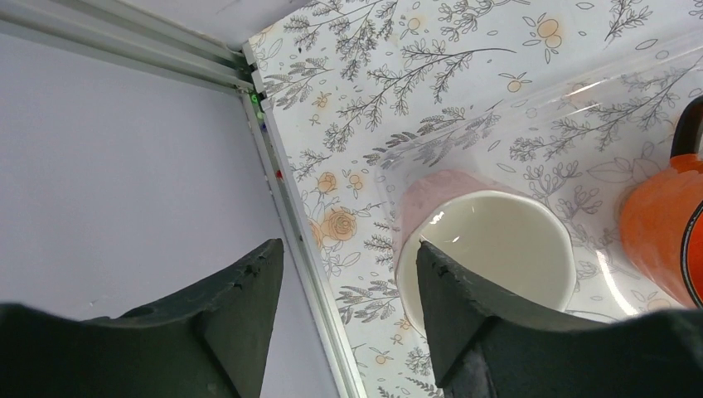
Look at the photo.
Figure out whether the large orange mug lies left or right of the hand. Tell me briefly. Right, judging by the image.
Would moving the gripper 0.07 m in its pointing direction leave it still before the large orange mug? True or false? false
